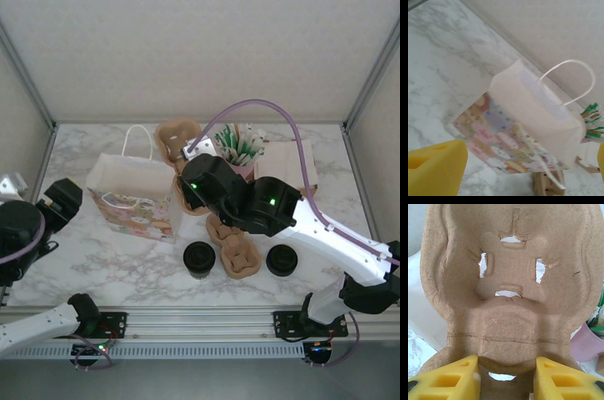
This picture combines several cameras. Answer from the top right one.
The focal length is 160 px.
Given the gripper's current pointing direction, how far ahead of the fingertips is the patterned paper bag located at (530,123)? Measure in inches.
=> 11.0 in
